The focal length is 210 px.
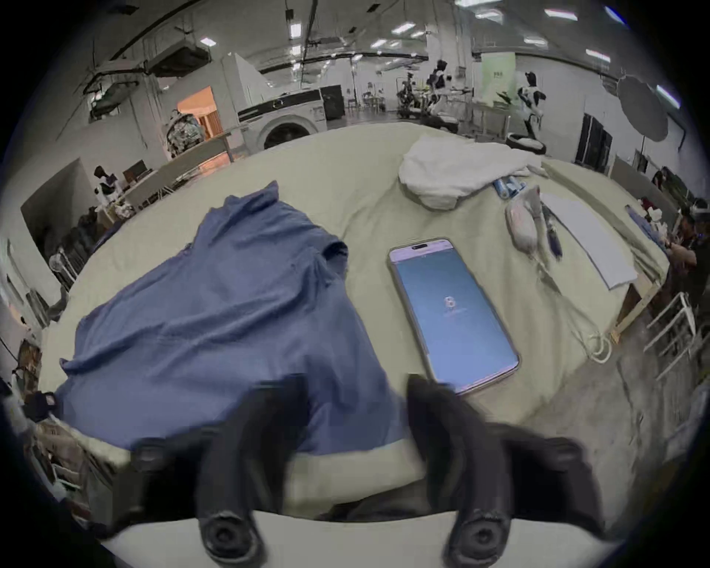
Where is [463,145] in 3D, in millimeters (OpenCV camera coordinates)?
(276, -352, 409)

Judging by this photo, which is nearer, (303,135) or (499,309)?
(499,309)

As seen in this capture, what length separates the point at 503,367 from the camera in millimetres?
122

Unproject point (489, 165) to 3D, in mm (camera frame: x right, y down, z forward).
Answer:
(263, -232, 313)

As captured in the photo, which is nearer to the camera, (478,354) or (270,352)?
(478,354)

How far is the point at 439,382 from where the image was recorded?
0.420 ft

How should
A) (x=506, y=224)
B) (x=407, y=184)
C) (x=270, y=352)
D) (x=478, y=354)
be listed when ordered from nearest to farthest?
(x=478, y=354) < (x=270, y=352) < (x=506, y=224) < (x=407, y=184)

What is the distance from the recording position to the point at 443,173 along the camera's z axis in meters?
0.28

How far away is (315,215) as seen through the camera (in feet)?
0.96

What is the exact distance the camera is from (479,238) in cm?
21.4

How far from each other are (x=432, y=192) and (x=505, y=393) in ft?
0.81

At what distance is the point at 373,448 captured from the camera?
109 mm

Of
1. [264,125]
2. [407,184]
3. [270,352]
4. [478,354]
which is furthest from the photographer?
[264,125]

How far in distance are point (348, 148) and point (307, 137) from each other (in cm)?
42.4

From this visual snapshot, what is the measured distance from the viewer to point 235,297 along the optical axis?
7.66 inches

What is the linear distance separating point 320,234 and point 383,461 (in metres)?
0.22

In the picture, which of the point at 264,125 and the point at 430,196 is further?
the point at 264,125

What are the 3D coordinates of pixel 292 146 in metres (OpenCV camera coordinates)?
(-0.249, -0.552, 0.704)

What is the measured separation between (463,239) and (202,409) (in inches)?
12.18

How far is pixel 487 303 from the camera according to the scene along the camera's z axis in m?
0.16

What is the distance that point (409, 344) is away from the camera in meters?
0.16

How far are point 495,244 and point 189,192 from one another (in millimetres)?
944

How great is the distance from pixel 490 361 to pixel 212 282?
0.970 feet
